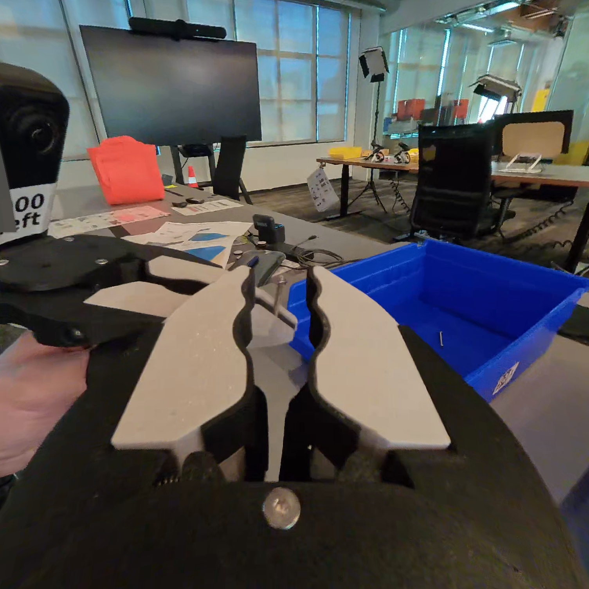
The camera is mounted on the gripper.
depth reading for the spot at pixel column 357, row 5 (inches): 188.2
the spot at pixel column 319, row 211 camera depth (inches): 150.4
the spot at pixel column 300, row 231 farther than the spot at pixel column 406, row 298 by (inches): 20.2
